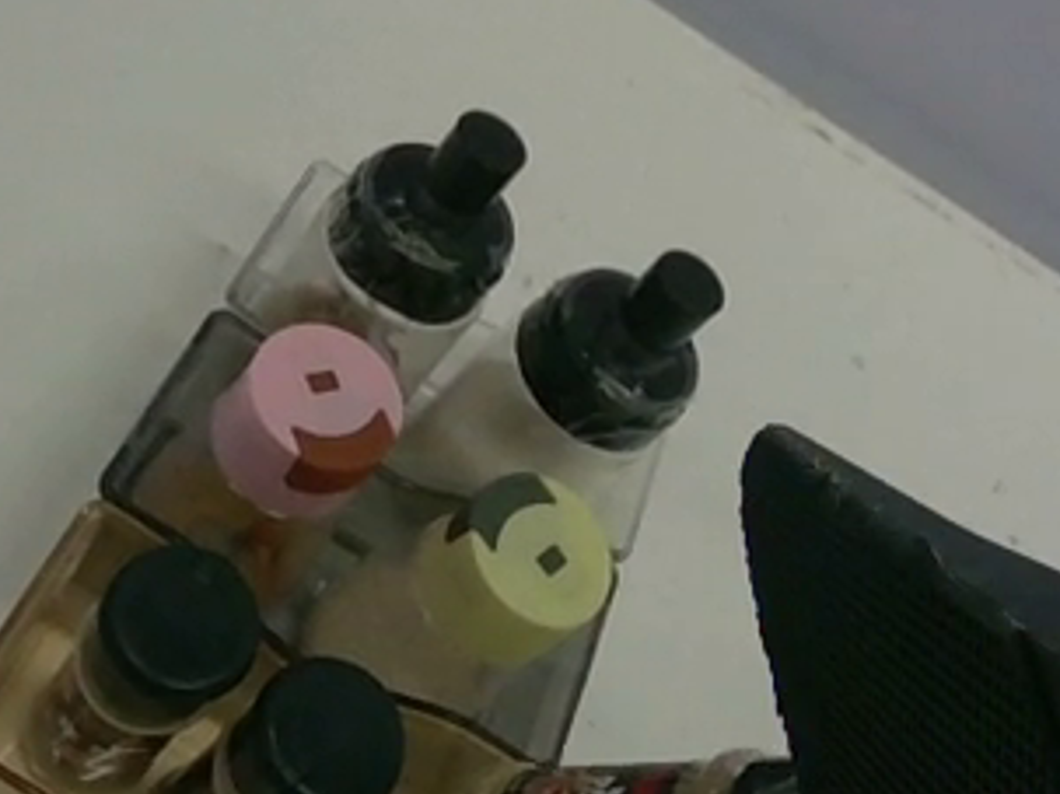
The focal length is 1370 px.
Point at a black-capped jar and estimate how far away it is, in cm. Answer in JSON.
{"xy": [169, 645], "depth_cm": 32.6}
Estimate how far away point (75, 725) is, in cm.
36.7
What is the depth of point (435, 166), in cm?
42.3
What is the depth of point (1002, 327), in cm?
72.6
